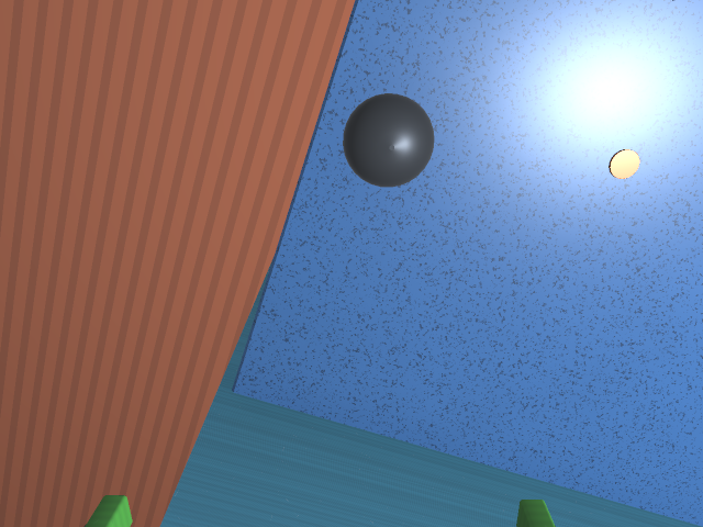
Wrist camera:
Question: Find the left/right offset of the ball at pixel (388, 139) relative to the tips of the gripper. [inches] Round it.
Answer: 1 in right

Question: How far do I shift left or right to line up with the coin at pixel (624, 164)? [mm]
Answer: 175 mm right

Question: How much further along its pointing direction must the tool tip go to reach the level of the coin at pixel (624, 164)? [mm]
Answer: 229 mm

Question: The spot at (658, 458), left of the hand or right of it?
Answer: right

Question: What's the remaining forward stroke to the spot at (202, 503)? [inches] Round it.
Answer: 5 in

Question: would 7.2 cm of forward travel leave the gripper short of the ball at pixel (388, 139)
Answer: yes

